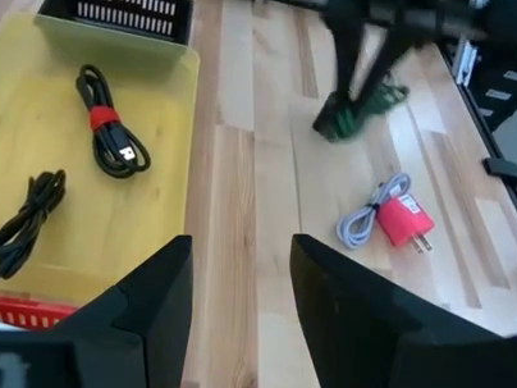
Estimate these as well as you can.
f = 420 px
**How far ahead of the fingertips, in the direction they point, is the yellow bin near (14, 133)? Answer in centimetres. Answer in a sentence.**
The forward offset of the yellow bin from the gripper's fingertips along the approach axis is 28.2 centimeters.

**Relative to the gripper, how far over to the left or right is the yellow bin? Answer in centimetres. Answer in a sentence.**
The side offset from the fingertips to the yellow bin works out to 19.3 centimeters left.

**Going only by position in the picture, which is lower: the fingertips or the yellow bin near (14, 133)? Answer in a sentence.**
The fingertips are lower in the picture.

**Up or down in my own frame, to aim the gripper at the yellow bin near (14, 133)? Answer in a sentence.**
To aim directly at the yellow bin near (14, 133), the end effector must shift, in its own frame, down.

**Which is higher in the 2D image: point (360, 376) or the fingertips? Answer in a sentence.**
The fingertips are higher in the 2D image.

